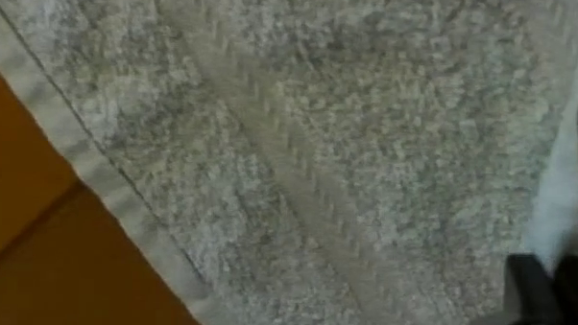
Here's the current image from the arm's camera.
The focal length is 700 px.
Estimate how far the surface at (367, 265) lies from the towel near (322, 86) in the physical scene. Measure in mm. Return JSON.
=> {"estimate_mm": 65}
Estimate how far the surface at (5, 60) lies from the surface at (320, 134) in the physical scene. Measure in mm. Return JSON.
=> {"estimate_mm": 105}
Estimate how far the surface at (443, 12) lies from the surface at (85, 30) in the physical scene. Measure in mm. Return JSON.
=> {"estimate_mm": 112}
Estimate how far the surface at (324, 266) lies from the surface at (535, 76) in the physical scene. Measure in mm. Return JSON.
=> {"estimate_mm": 99}
